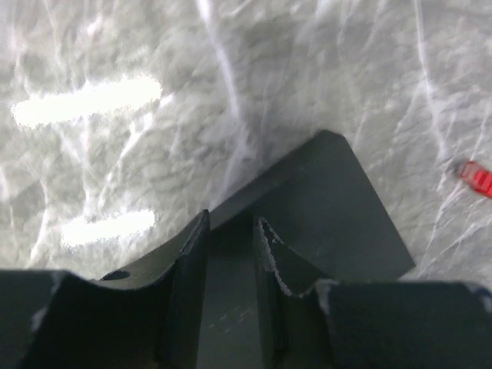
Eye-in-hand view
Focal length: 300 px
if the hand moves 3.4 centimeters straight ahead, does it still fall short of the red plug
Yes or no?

Yes

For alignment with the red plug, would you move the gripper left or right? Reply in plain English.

The red plug is positioned to the gripper's right.

